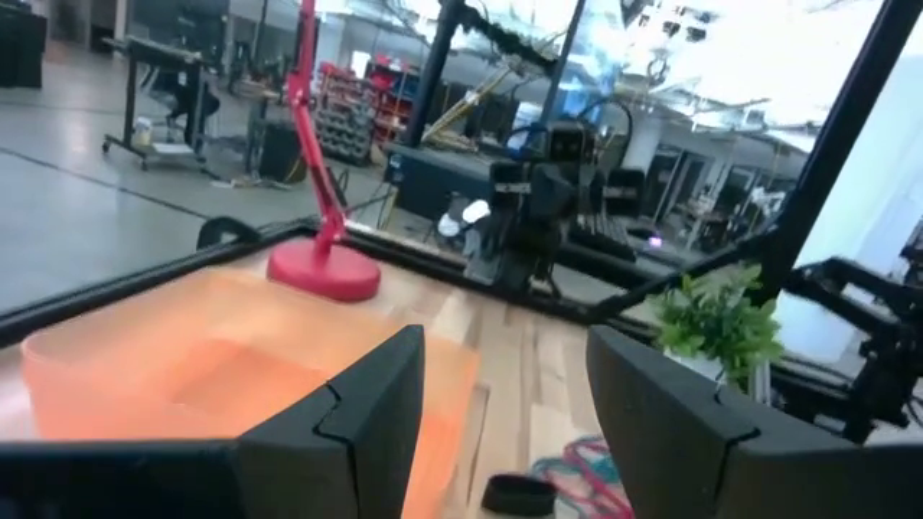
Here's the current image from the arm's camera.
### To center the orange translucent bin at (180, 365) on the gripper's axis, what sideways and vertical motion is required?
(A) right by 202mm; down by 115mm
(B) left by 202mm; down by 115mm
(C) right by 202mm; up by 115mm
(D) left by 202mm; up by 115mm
B

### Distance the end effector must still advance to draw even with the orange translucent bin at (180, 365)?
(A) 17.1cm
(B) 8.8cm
A

